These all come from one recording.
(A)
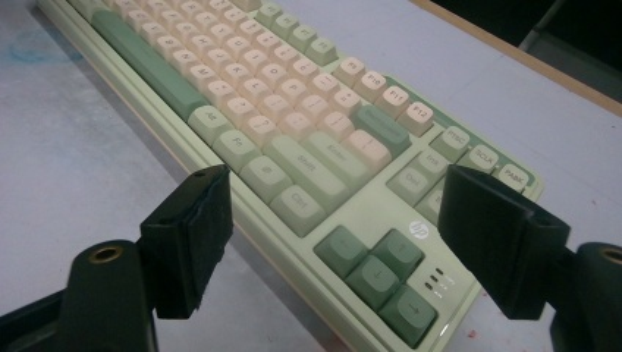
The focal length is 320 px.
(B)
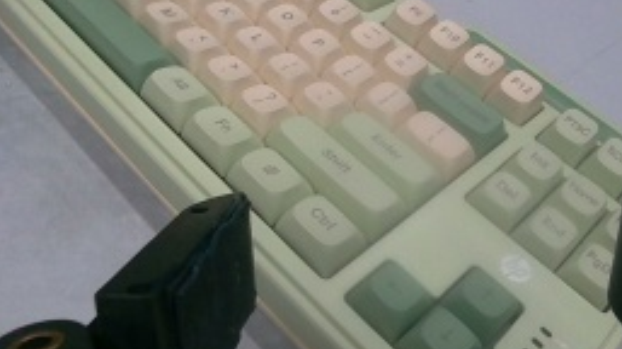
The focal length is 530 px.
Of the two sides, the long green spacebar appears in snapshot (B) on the left.
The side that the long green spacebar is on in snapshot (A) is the left.
